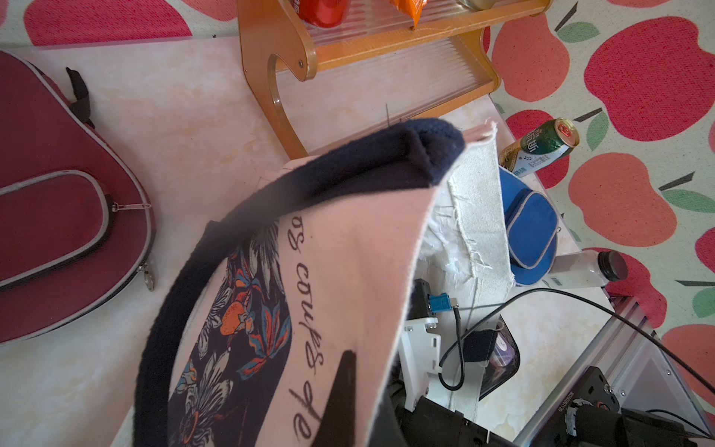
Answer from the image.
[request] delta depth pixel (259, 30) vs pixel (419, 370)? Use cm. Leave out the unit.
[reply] 6.4
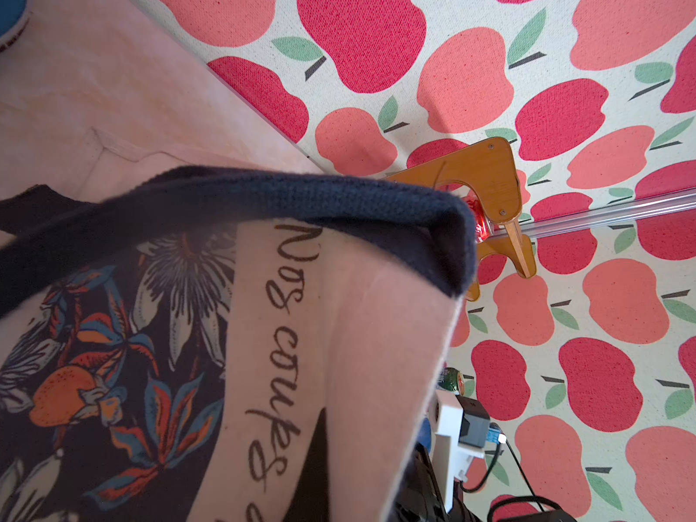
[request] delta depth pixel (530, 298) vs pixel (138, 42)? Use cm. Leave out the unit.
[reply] 52.4
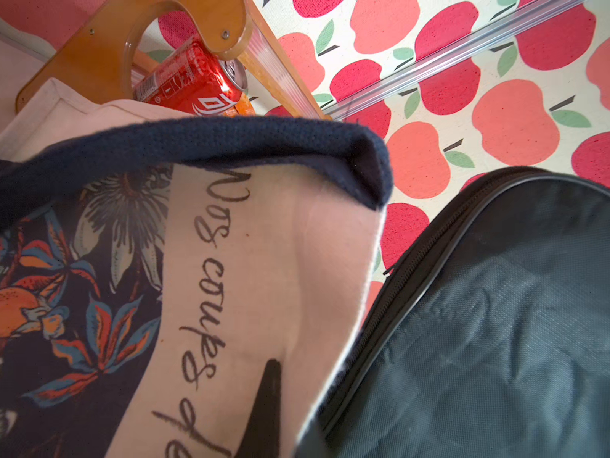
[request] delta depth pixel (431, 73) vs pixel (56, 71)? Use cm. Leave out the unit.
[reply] 43.2
